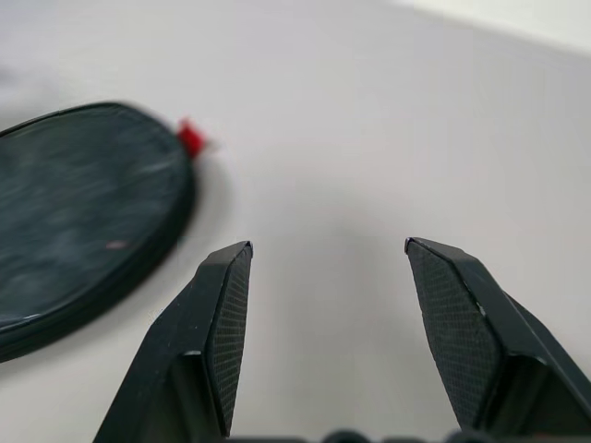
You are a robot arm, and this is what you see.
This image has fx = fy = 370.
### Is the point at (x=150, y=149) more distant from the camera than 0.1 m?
Yes

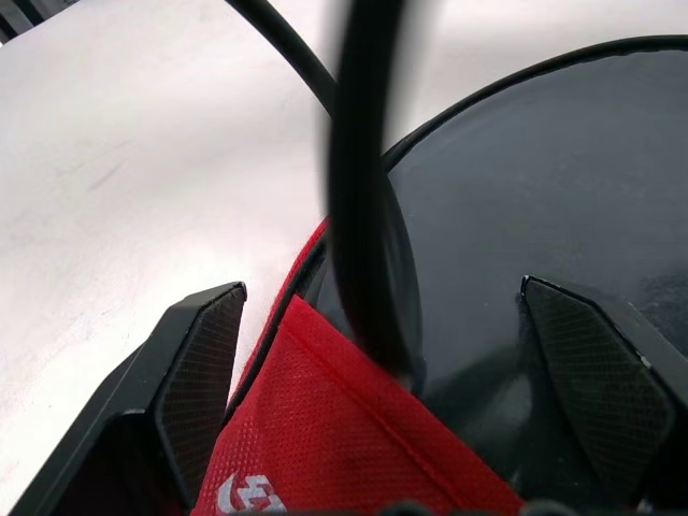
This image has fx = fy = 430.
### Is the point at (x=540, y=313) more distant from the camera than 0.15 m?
No

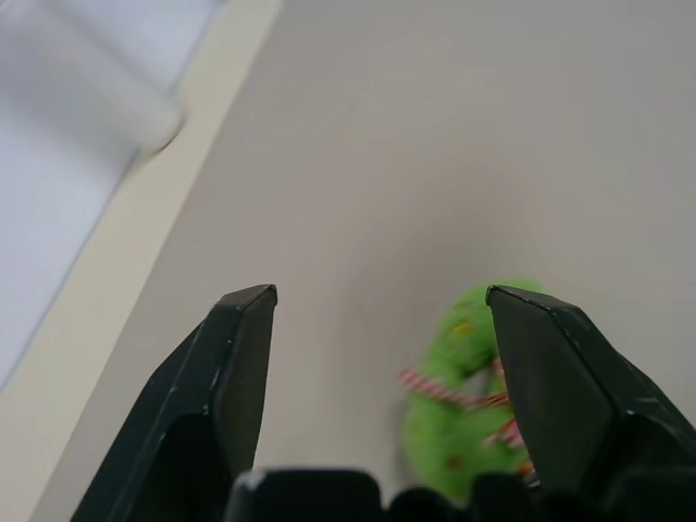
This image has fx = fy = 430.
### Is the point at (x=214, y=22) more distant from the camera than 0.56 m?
Yes

